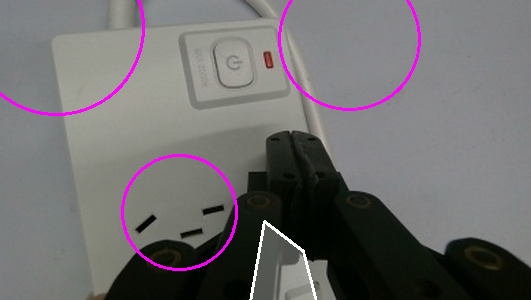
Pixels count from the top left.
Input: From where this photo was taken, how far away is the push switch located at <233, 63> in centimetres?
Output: About 11.2 centimeters
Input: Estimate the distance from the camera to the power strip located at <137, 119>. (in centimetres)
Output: About 10.4 centimeters
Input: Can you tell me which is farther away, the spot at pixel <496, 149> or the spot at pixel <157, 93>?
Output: The spot at pixel <496, 149>
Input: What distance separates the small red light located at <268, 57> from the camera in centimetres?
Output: About 11.5 centimeters
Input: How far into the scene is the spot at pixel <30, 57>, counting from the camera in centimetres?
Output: About 12.0 centimeters
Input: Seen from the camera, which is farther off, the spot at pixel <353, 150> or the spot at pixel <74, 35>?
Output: The spot at pixel <353, 150>
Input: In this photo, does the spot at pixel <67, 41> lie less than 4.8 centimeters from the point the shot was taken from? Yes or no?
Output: No
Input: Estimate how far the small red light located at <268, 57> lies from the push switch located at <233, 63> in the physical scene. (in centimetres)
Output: About 1.4 centimeters
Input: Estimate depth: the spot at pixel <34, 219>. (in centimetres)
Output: About 11.4 centimeters
